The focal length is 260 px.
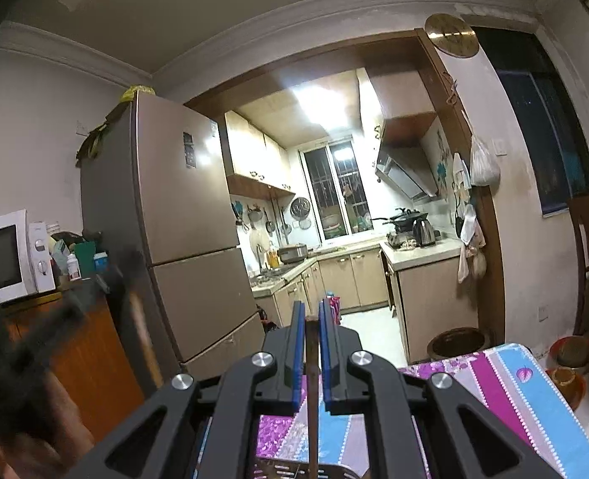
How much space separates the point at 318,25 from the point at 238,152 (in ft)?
3.914

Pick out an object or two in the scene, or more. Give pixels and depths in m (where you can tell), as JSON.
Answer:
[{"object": "fridge", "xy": [176, 229], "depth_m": 0.901}, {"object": "microwave", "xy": [9, 255]}]

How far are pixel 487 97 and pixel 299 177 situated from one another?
276.3cm

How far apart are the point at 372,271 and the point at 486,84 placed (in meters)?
2.309

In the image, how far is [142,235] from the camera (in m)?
0.773

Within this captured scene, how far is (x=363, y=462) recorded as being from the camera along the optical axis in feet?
0.901

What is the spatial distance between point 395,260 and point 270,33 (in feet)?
5.588

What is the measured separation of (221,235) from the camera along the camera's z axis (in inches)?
45.44

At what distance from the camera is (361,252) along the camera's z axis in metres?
2.920

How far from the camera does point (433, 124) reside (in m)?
1.510

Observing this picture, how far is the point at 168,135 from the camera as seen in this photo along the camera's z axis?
2.997 feet

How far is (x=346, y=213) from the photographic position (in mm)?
3475

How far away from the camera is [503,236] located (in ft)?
3.293

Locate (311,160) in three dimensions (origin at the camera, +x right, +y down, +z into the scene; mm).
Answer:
(237, -1113, 3535)

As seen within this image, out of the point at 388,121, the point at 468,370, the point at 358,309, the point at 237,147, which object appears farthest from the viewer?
the point at 358,309

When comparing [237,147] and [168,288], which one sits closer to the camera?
[168,288]

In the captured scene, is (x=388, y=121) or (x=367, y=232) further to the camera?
(x=367, y=232)

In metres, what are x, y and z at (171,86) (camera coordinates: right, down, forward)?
(-0.925, -1.124, 1.492)
